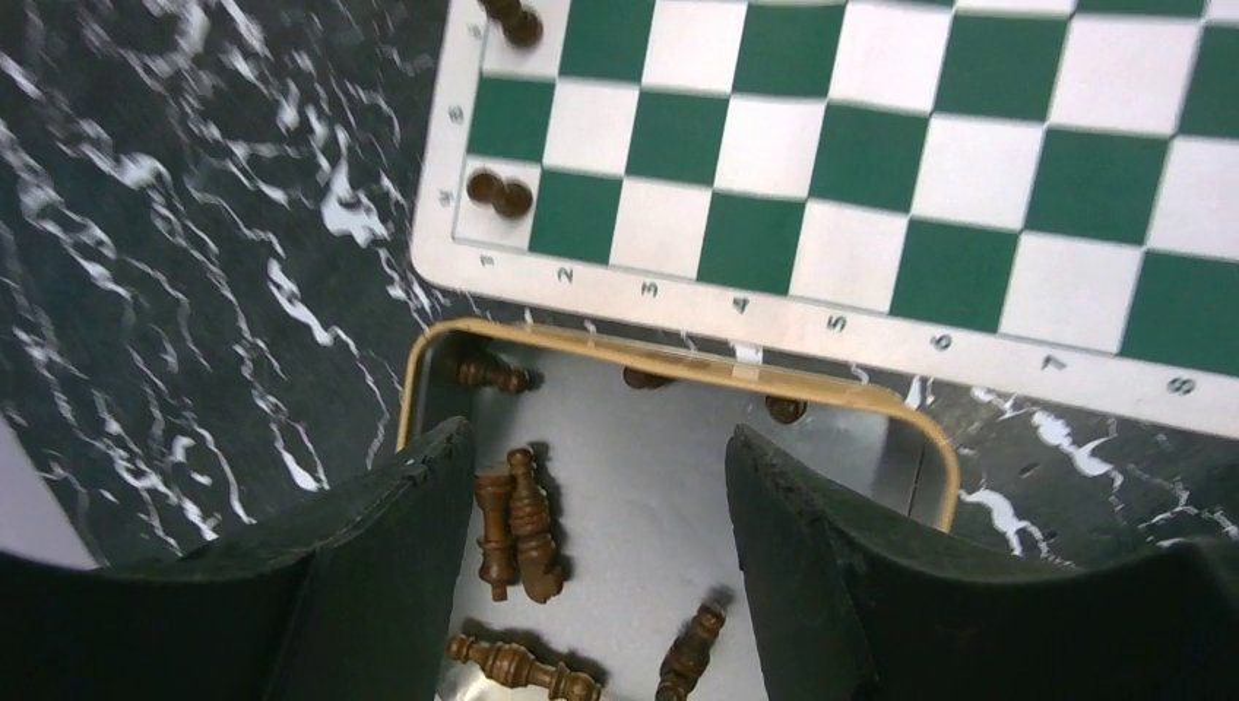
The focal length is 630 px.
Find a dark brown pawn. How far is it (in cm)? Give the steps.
Location: (526, 507)
Endpoints: (515, 450), (547, 600)
Apparent size = √((547 − 515)² + (600 − 450)²) = 153 px
Actual size ≈ 6.3 cm
Depth = focal length × actual size / apparent size = 630 × 6.3 / 153 = 25.9 cm
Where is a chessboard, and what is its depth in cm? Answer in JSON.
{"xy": [896, 186], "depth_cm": 22.9}
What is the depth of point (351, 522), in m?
0.084
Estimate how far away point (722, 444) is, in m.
0.249
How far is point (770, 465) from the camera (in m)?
0.109
